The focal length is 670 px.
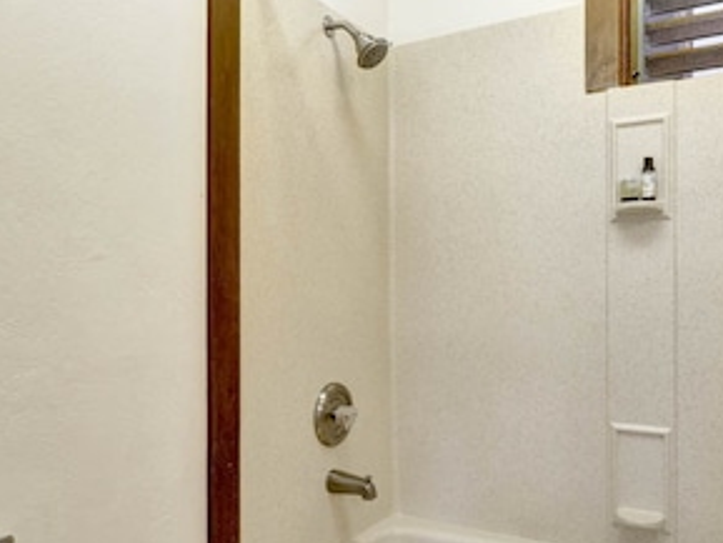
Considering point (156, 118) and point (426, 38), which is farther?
point (426, 38)

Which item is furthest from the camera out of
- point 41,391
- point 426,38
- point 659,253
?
point 426,38

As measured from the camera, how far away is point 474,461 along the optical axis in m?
1.93

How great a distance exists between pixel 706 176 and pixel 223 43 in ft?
3.86

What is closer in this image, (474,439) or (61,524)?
(61,524)

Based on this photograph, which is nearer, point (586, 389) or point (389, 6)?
point (586, 389)

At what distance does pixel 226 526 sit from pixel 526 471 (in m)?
0.90

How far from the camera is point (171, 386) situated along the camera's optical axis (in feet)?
4.32

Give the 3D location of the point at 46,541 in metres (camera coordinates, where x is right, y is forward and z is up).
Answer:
(-0.53, 1.05, -0.46)

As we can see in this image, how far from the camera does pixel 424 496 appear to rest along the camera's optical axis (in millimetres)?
2003

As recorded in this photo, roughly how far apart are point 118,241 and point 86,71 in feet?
0.95

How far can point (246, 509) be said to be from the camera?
58.3 inches

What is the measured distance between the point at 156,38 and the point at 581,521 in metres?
1.56

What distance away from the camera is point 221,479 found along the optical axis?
4.57 ft

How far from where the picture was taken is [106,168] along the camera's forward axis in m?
1.22

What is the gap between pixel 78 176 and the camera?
1.17m

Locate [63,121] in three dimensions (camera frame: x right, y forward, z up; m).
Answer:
(-0.50, 1.16, 0.24)

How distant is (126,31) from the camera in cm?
129

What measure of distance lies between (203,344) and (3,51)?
0.63m

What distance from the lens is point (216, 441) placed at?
1392mm

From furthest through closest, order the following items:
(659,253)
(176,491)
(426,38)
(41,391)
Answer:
(426,38), (659,253), (176,491), (41,391)

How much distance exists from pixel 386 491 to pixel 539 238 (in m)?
0.88

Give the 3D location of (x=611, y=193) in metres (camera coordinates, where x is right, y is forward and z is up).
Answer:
(0.64, 1.79, 0.18)
